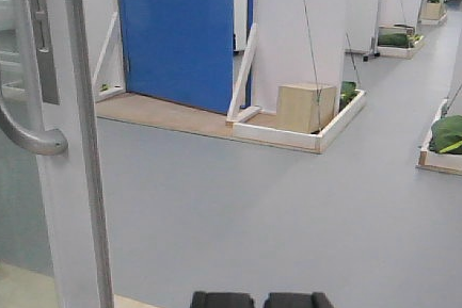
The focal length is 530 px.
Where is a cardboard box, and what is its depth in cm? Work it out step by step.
Pixel: (305, 106)
Opposite edges: (304, 133), (308, 84)
Apparent span = √((308 - 304)² + (133 - 84)²) = 49 px
True span ≈ 25.6 cm
Depth = focal length · true span / apparent span = 530 · 25.6 / 49 = 276.9 cm
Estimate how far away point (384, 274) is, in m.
1.765
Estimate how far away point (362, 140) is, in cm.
290.6
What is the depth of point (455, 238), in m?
1.997
